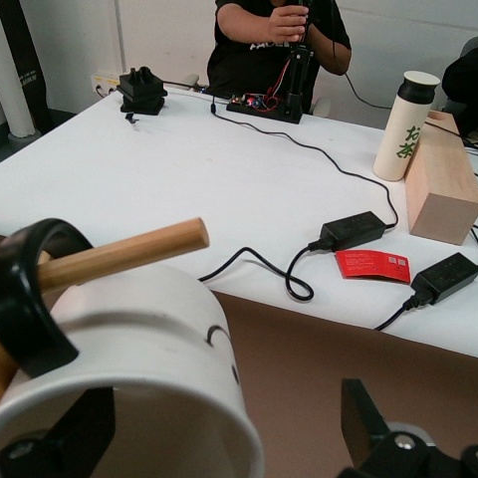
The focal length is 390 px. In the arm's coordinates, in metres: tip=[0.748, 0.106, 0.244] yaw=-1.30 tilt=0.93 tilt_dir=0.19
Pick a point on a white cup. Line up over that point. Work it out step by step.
White cup: pixel (147, 329)
Going straight down, the gripper lands at: (229, 389)
Offset right in the picture ≈ -0.032 m
Offset up in the picture ≈ 0.001 m
Picture right, in the arm's axes = (cos(yaw), sin(yaw)) = (cos(-1.30), sin(-1.30)) = (0.267, -0.964)
Picture up, in the arm's axes = (-sin(yaw), cos(yaw)) = (0.964, 0.267)
Move = offset right × picture right + offset up × picture up = -0.032 × (0.267, -0.964) + 0.001 × (0.964, 0.267) = (-0.008, 0.031) m
Goal = tip + move = (0.748, 0.106) + (-0.008, 0.031) = (0.740, 0.137) m
Length of the move = √((-0.008)² + 0.031²) = 0.032 m
Lined up before the move (within 0.02 m)? 0.032 ≥ 0.02, so no
